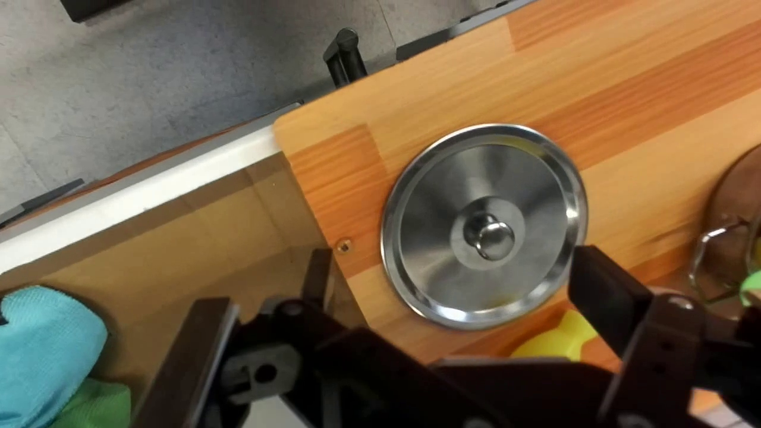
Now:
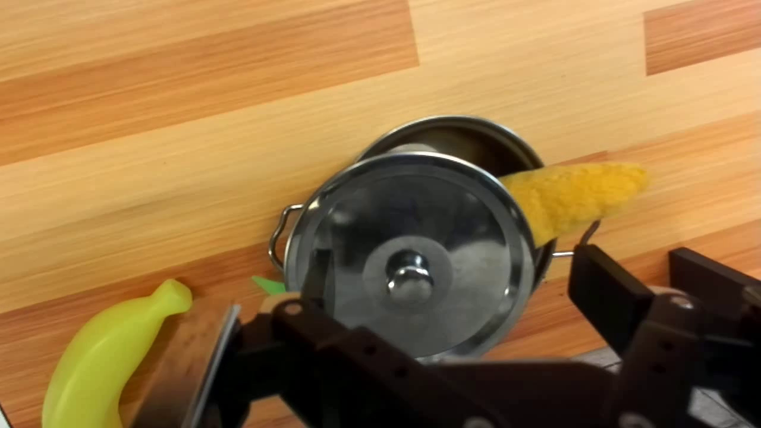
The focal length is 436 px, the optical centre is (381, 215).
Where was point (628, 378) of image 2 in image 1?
on the gripper
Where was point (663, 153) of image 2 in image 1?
out of view
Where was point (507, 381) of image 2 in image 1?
on the gripper
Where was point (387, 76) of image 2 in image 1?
[736, 105]
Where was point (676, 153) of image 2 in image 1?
out of view
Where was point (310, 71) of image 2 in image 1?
[671, 114]
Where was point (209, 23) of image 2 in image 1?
[591, 89]
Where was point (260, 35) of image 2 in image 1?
[631, 91]
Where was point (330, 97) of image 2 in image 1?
[685, 134]
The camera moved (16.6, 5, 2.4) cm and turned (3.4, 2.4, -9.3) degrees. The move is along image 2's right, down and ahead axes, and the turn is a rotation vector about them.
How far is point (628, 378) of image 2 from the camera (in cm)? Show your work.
Match in image 1: it moves with the camera, so can't triangulate
Depth by eye ≈ 8.0 cm
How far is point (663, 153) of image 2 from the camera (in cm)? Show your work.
Match in image 1: out of view, so can't triangulate
Depth by eye ≈ 22.7 cm
